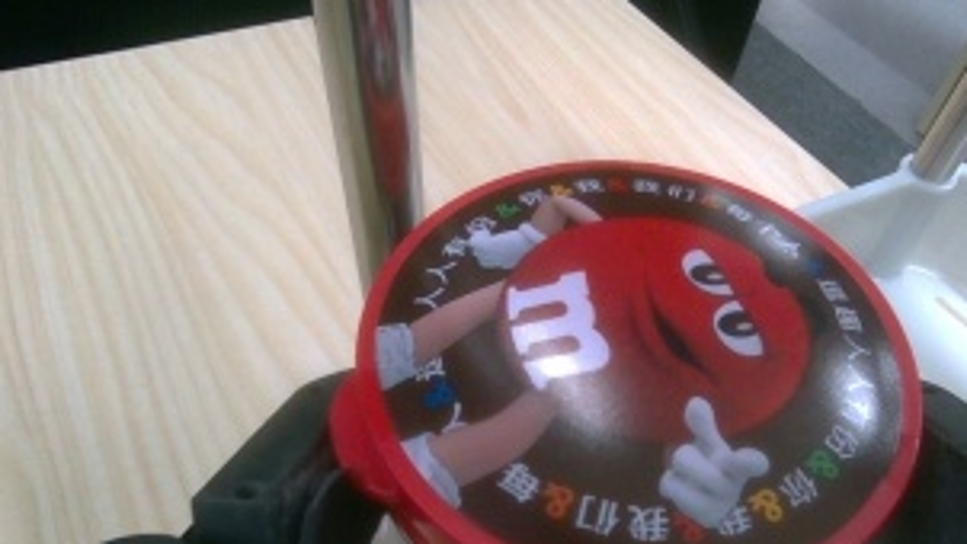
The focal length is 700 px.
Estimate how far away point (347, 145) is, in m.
0.099
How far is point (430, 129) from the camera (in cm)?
31.6
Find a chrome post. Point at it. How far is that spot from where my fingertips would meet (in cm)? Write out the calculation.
Where the fingertips would meet: at (604, 401), depth ~ 11.2 cm
Chrome post: at (366, 123), depth ~ 9.5 cm
Forward = object depth - fingertip depth = 9.5 - 11.2 = -1.7 cm
Right of the fingertips ~ -3.4 cm
Down from the fingertips ~ -3.9 cm
Distance = sqrt(forward**2 + right**2 + down**2) = sqrt((-1.7)**2 + (-3.4)**2 + (-3.9)**2) = 5.4 cm
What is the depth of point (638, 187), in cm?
8.0
